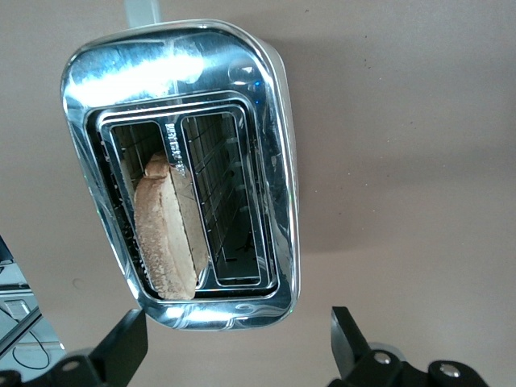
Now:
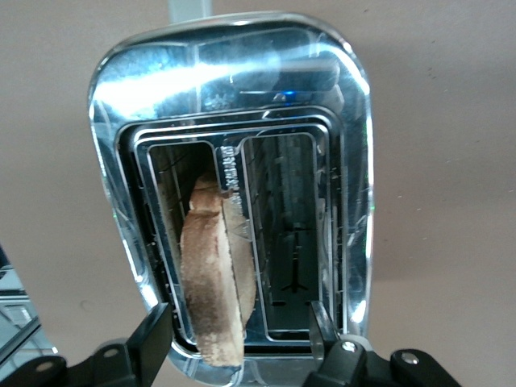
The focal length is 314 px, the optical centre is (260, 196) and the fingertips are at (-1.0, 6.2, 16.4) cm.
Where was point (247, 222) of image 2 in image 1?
[190, 185]
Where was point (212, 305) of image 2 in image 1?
[158, 243]
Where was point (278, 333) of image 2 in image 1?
[227, 280]
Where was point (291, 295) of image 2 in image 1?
[243, 253]
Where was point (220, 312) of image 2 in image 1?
[165, 249]
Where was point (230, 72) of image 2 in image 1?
[166, 67]
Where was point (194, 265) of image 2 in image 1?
[143, 213]
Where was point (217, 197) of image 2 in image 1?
[165, 166]
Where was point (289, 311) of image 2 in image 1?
[238, 265]
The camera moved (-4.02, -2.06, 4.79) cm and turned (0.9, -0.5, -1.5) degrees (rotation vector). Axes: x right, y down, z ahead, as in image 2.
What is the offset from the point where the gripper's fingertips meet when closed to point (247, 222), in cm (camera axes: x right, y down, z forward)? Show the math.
Same point in image 1: (190, 185)
Lens distortion: small
With the camera's turn undone = (190, 185) rotated by (-0.9, 0.5, 1.5) degrees = (193, 188)
Shift in x = 193 - 247 = -54 px
Pixels from centre = 193 - 260 = -67 px
Depth = (focal length × move right - pixels from centre × move ahead) / shift = (314 × (-4.02) - (-67) × 4.79) / (-54) = (-1262.28 - (-320.93)) / (-54) = -941.35 / (-54) = 17.4 cm
Right of the camera = (x - centre x) × depth / focal length = (247 - 260) × 17.4 / 314 = -0.7 cm
Down from the camera = (y - centre y) × depth / focal length = (222 - 196) × 17.4 / 314 = 1.4 cm
From the fingertips = (right, down, depth) - fingertips = (-0.7, 1.4, 17.4) - (-1.0, 6.2, 16.4) = (0.3, -4.8, 1.0) cm
Between the fingers? no
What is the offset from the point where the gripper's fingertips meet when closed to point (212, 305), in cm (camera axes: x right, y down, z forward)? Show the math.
Same point in image 1: (158, 243)
Lens distortion: small
With the camera's turn undone = (158, 243) rotated by (-0.9, 0.5, 1.5) degrees = (160, 245)
Shift in y = 245 - 305 = -60 px
Pixels from centre = 245 - 196 = 49 px
Depth = (focal length × move down - pixels from centre × move ahead) / shift = (314 × (-2.06) - 49 × 4.79) / (-60) = (-646.84 - 234.71) / (-60) = -881.55 / (-60) = 14.7 cm
Right of the camera = (x - centre x) × depth / focal length = (212 - 260) × 14.7 / 314 = -2.2 cm
Down from the camera = (y - centre y) × depth / focal length = (305 - 196) × 14.7 / 314 = 5.1 cm
From the fingertips = (right, down, depth) - fingertips = (-2.2, 5.1, 14.7) - (-1.0, 6.2, 16.4) = (-1.2, -1.1, -1.7) cm
Between the fingers? maybe
